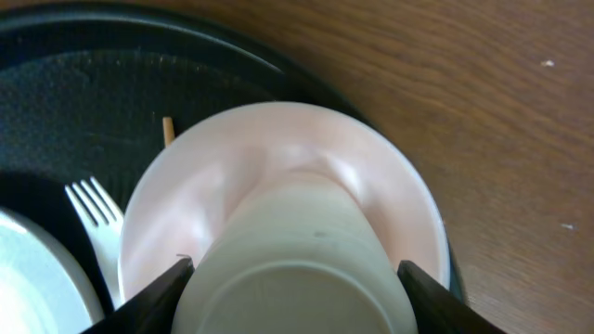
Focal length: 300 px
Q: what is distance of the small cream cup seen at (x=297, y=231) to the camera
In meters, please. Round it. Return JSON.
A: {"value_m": 0.07}
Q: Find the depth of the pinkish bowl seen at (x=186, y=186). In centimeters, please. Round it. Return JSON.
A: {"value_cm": 11}
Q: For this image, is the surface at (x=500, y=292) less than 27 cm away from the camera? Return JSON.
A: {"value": true}
